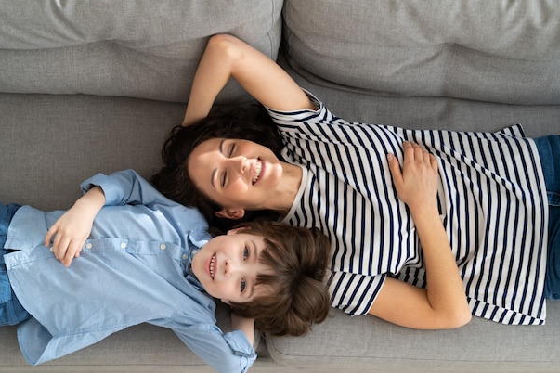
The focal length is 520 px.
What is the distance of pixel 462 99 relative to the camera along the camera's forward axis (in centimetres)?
181

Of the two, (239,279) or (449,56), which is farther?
(449,56)

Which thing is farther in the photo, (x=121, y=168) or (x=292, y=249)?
(x=121, y=168)

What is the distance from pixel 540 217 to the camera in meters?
1.58

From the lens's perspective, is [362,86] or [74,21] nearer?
[74,21]

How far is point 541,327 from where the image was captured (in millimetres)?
1591

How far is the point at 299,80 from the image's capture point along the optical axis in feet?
5.92

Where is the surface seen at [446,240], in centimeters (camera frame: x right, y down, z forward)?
(49, 16, 154)

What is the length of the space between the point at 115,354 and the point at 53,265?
0.32 meters

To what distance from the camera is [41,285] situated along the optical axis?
4.75 ft

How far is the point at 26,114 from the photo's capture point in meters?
1.74

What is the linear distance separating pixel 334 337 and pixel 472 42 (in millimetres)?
975

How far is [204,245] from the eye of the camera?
1.51 meters

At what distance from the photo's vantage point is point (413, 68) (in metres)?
1.68

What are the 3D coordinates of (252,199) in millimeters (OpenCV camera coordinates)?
(-81, 36, 1511)

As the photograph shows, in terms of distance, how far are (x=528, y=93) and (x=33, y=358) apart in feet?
5.63

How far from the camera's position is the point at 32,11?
4.76 feet

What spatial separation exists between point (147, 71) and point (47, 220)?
541 millimetres

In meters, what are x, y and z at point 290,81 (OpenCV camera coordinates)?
(0.03, -0.32, 1.59)

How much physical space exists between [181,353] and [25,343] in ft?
1.42

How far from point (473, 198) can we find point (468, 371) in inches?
22.1
